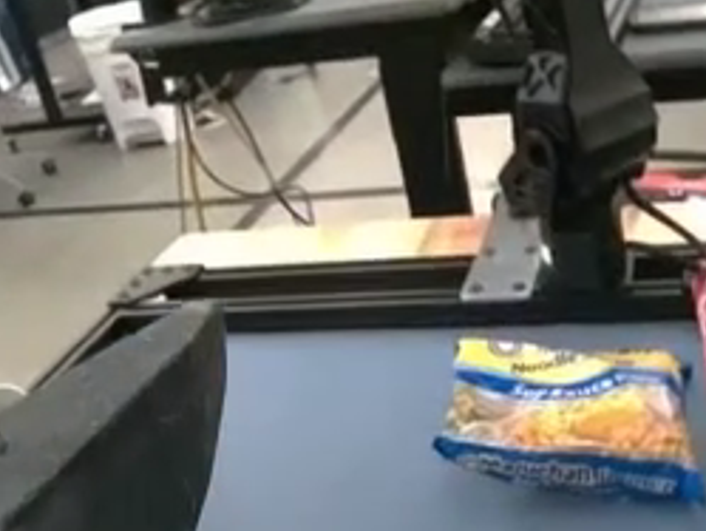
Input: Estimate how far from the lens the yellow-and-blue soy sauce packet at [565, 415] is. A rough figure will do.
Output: 0.47 m
